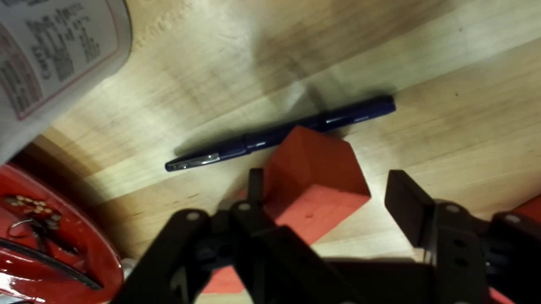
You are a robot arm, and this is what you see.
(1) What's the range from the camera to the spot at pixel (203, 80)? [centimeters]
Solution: 16.8
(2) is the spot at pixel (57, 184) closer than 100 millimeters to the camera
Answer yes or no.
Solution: No
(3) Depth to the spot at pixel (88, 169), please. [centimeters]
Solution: 23.0
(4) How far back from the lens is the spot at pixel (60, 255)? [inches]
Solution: 12.0
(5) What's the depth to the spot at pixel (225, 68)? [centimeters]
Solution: 16.2
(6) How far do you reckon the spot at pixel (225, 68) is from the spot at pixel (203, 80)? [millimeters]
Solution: 15
